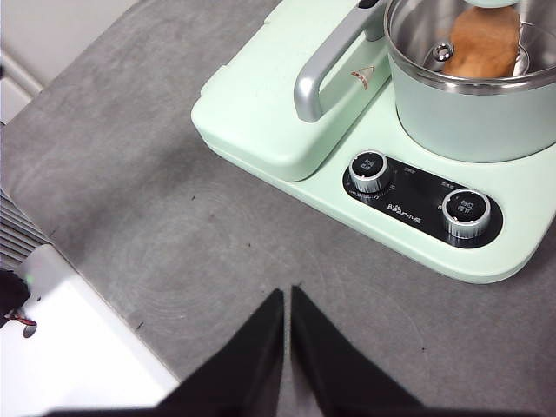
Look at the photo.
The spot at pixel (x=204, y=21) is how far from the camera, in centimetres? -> 69.0 centimetres
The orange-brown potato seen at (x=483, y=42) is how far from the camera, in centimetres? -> 28.0 centimetres
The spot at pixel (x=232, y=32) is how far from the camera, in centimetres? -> 64.3 centimetres
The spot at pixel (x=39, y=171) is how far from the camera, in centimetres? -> 62.9 centimetres
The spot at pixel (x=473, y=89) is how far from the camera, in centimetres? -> 26.1 centimetres
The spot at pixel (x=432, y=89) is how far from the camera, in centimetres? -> 28.3 centimetres
